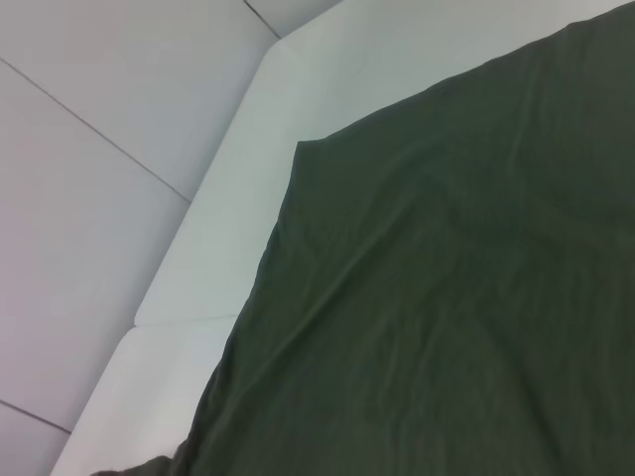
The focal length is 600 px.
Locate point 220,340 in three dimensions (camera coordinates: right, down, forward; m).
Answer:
(-0.113, 0.110, 0.660)

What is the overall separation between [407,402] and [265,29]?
0.852m

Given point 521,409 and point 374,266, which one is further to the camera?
point 374,266

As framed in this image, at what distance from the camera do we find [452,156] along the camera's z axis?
56.3 cm

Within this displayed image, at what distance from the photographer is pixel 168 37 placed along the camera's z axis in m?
0.969

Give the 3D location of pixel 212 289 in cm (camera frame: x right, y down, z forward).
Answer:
(-13.6, 6.0, 73.7)

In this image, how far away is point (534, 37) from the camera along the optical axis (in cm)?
58.4

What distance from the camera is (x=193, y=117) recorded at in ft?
3.242

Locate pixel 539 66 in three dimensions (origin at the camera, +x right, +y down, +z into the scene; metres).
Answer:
(0.196, -0.158, 0.553)

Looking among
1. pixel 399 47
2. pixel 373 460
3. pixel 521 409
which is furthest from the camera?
pixel 399 47

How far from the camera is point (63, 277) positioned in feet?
2.691

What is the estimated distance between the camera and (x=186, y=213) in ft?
3.140

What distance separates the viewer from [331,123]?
2.526 feet

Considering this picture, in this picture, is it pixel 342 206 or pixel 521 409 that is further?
pixel 342 206

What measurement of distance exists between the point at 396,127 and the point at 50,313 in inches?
20.27

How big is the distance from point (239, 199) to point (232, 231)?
0.201ft

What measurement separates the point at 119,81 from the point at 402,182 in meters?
0.529

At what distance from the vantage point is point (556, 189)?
0.455 metres

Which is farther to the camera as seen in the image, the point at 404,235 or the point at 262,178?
the point at 262,178

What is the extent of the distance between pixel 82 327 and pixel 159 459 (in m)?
0.297

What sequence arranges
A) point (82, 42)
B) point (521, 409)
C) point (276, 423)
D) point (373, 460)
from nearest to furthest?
point (521, 409)
point (373, 460)
point (276, 423)
point (82, 42)

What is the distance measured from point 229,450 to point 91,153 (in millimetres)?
528

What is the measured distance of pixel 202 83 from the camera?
1006 millimetres
